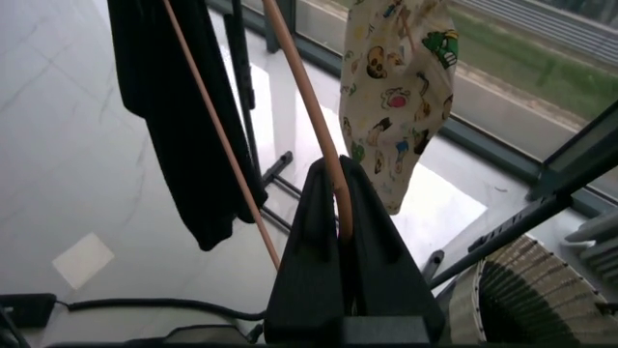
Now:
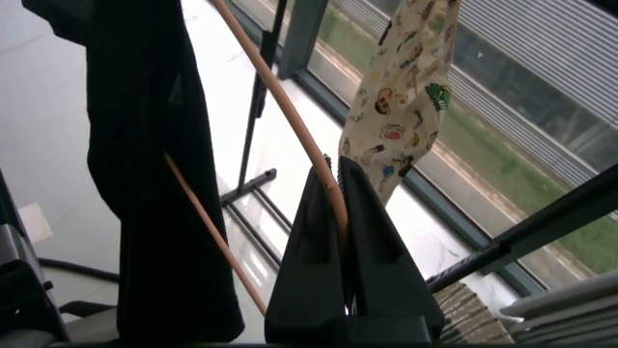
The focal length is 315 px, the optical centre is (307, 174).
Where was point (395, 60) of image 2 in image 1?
[377, 8]
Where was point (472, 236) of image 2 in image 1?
[518, 165]
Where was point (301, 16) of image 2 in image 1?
out of view
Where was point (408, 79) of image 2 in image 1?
[399, 27]
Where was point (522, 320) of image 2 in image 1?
[594, 244]
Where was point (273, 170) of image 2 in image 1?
[288, 153]
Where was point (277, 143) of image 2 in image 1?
[285, 123]
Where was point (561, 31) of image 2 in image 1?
out of view
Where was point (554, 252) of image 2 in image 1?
out of view
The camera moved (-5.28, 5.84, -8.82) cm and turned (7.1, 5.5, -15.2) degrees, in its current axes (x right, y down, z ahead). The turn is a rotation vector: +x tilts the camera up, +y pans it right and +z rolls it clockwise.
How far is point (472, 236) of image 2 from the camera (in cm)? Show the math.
Same point in image 1: (518, 165)
Lens distortion: small
Without the rotation = (518, 165) rotated by (-7.1, -5.5, 15.2) degrees = (470, 253)
Disparity in y = 253 - 236 = 17 px
Pixels from centre = 253 - 174 = 79 px
Depth = (focal length * move down - pixels from centre * move ahead) / disparity = (315 * 5.84 - 79 * (-8.82)) / 17 = (1839.6 - (-696.78)) / 17 = 2536.38 / 17 = 149.2 cm
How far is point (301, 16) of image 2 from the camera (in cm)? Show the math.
Same point in image 1: out of view, so can't triangulate
Depth: about 162.0 cm
